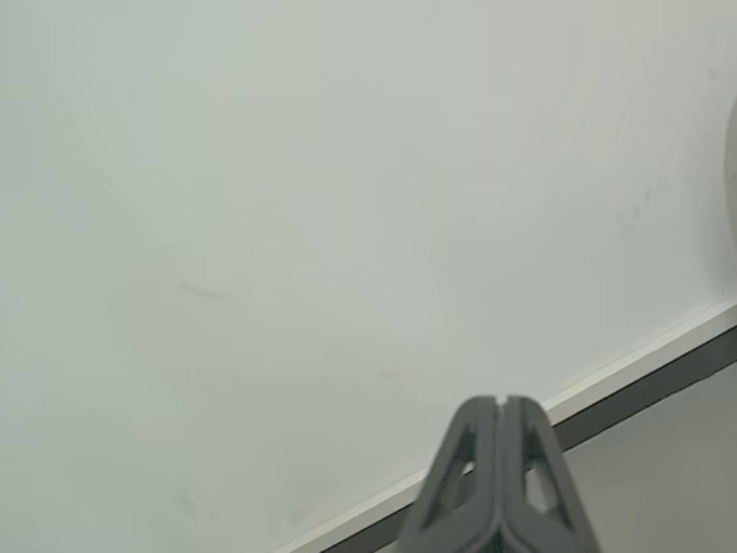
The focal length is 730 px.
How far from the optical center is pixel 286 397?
73.1cm

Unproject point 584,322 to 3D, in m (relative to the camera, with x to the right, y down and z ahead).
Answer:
(0.204, 0.042, 0.665)

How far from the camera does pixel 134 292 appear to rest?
0.683 meters

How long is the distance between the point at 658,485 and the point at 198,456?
471 mm

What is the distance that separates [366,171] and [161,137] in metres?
0.158

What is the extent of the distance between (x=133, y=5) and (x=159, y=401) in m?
0.360

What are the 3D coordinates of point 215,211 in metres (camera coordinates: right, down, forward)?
(-0.124, -0.052, 0.639)

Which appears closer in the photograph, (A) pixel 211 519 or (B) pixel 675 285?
(B) pixel 675 285

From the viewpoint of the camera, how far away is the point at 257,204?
0.634 meters

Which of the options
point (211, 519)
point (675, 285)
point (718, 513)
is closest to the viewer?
point (718, 513)

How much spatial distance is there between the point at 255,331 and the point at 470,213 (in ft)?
0.754

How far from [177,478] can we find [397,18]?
0.518m

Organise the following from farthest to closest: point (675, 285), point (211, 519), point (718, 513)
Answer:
point (211, 519)
point (675, 285)
point (718, 513)

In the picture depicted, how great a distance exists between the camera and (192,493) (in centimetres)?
80.0

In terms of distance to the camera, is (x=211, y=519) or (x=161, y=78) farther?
(x=211, y=519)

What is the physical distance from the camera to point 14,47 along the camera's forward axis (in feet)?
1.937

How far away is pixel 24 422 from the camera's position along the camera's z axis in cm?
76.3

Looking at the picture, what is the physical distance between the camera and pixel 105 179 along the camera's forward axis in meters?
0.633

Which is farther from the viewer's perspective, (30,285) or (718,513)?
(30,285)

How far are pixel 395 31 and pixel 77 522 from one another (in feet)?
2.063

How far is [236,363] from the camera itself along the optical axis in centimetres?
71.3

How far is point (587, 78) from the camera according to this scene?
0.560 meters

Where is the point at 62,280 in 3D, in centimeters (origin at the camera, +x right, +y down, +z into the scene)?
(-26.2, 0.7, 68.2)
